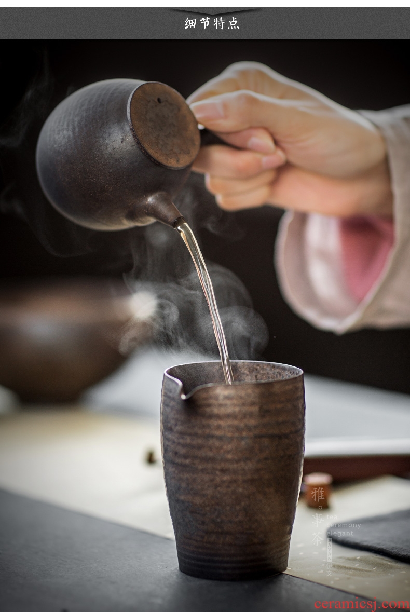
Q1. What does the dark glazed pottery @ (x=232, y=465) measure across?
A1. 0.064 m wide.

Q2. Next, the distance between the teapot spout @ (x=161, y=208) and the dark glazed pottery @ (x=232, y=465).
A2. 0.141 m

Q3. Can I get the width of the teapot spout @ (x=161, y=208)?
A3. My estimate is 0.016 m.

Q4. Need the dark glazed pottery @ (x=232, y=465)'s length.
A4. It comes to about 0.103 m.

